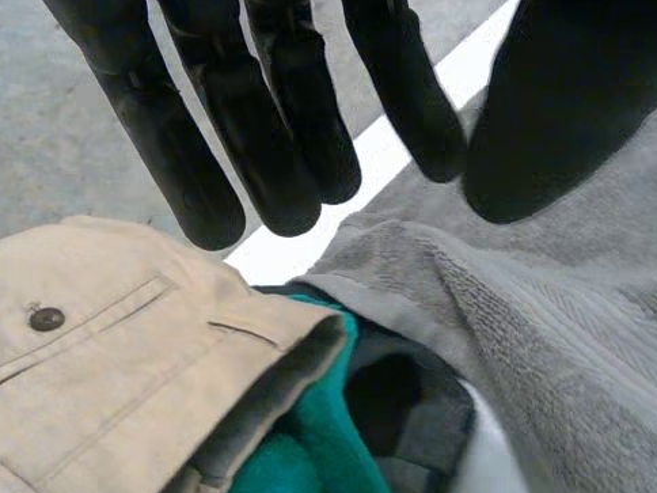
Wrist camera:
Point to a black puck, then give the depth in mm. No black puck in this image
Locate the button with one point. x=48, y=317
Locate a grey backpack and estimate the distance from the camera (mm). No grey backpack visible
